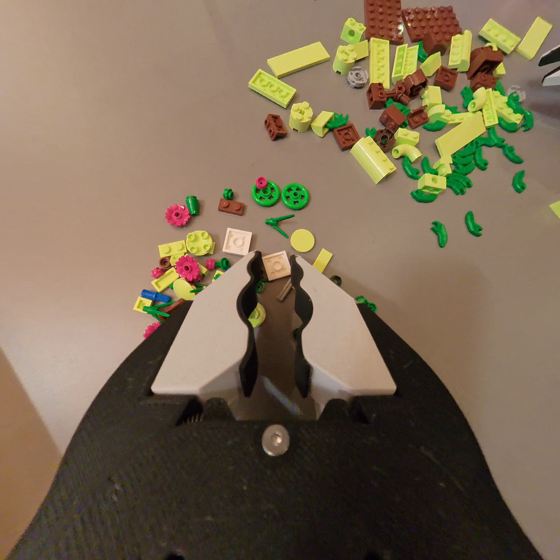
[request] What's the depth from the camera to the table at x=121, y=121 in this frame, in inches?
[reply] 6.4 inches
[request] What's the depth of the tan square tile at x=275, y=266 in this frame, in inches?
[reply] 6.0 inches
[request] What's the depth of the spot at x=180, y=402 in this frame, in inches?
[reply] 2.4 inches
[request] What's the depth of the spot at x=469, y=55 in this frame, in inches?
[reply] 7.7 inches
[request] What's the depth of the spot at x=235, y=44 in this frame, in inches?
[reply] 7.3 inches
